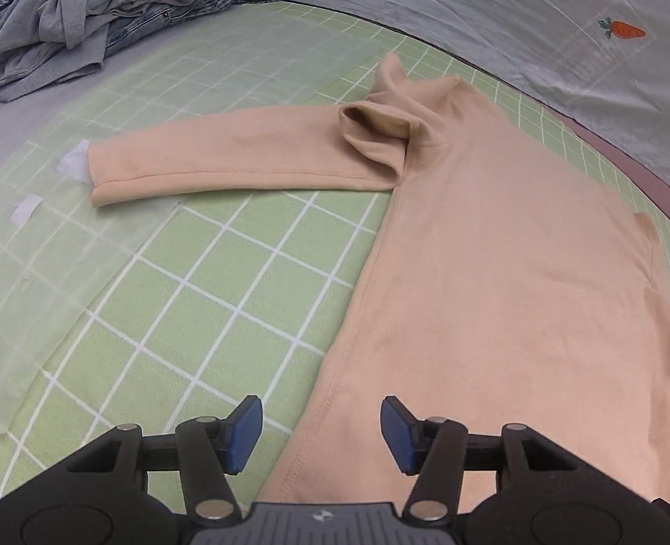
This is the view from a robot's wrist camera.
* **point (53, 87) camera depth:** 0.290 m
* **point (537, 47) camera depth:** 0.407 m
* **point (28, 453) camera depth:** 0.129 m
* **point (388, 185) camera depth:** 0.273 m
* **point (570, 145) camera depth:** 0.422 m
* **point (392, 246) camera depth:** 0.247 m
